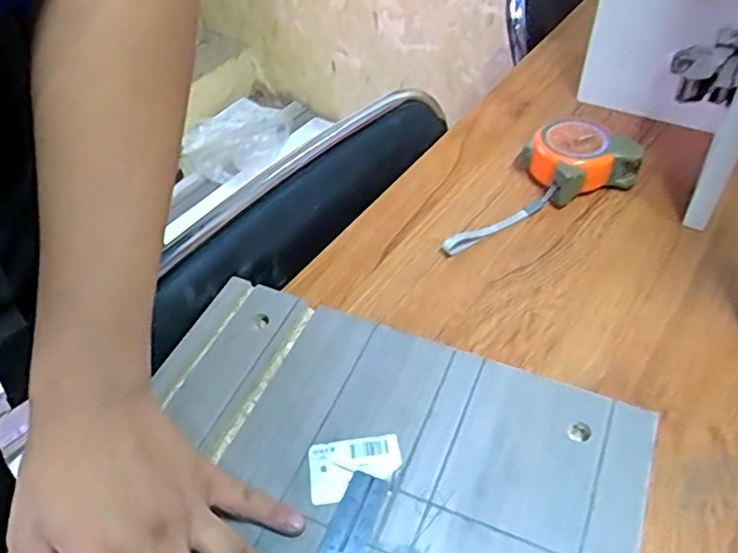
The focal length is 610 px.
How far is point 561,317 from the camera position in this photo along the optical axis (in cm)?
49.2

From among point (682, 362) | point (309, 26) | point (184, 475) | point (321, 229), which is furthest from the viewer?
point (309, 26)

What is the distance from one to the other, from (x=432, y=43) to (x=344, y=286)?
110.0 centimetres

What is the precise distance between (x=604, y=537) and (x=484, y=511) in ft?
0.225

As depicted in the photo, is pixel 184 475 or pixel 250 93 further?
pixel 250 93

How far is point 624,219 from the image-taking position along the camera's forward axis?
0.567m

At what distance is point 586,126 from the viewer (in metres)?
0.589

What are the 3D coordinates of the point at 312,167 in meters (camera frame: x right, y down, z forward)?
(-0.052, -0.100, 0.561)

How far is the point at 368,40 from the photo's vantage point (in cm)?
150.8

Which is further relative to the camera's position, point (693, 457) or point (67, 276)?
point (693, 457)

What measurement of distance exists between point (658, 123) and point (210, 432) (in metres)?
0.581

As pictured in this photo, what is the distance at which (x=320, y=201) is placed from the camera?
57.2 cm

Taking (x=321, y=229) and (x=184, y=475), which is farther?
(x=321, y=229)

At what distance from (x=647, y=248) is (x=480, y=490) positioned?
29.0 centimetres

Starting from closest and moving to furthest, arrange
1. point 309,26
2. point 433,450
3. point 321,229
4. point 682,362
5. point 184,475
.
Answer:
point 184,475 → point 433,450 → point 682,362 → point 321,229 → point 309,26

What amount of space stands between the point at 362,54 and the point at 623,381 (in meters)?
1.283

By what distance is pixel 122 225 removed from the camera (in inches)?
12.13

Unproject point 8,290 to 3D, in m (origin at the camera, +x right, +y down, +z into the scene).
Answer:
(-0.235, 0.009, 0.398)

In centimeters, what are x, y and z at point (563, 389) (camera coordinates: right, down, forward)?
(13.5, 7.8, 42.4)

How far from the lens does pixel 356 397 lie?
16.42 inches

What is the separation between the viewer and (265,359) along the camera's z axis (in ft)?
1.503

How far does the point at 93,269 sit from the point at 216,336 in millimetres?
172

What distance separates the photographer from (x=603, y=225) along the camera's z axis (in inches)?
21.87
